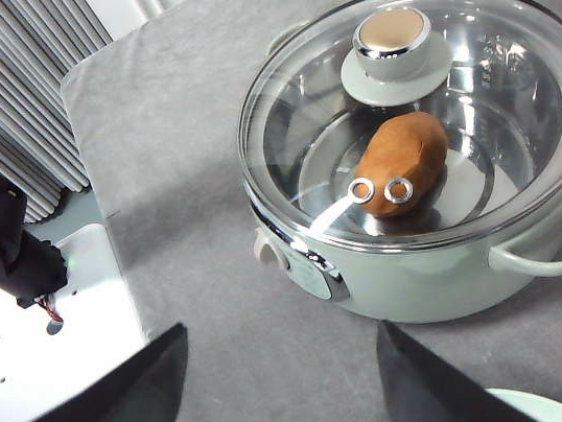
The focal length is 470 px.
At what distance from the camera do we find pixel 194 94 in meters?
0.619

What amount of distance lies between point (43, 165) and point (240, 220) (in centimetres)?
121.2

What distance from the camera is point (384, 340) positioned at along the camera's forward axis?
0.116 meters

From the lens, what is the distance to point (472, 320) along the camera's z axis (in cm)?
37.1

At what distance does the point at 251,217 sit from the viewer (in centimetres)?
48.6

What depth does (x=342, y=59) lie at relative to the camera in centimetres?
40.6

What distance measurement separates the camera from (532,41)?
0.332 metres

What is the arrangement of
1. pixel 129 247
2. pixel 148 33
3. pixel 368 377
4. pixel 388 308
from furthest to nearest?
pixel 148 33, pixel 129 247, pixel 368 377, pixel 388 308

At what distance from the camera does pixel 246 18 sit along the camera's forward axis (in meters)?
0.676

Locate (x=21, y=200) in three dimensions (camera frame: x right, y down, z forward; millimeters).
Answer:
(-245, -10, 450)

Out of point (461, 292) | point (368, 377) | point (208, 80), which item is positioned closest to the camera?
point (461, 292)

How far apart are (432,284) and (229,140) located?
12.85 inches

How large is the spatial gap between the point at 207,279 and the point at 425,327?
20.7cm

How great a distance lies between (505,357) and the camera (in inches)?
13.77

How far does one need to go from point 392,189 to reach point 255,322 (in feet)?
0.566

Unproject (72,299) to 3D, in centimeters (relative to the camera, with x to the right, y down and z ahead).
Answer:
(-21.7, 9.2, 49.1)

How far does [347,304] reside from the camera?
1.171 ft

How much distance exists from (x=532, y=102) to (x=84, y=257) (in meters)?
0.452

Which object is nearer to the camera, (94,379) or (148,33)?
(94,379)

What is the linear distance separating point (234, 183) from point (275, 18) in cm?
27.5

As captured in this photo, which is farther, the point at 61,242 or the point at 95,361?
the point at 61,242

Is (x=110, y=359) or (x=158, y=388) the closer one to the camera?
(x=158, y=388)

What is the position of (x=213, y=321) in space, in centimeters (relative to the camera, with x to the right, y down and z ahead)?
(-6.2, 10.2, 43.4)
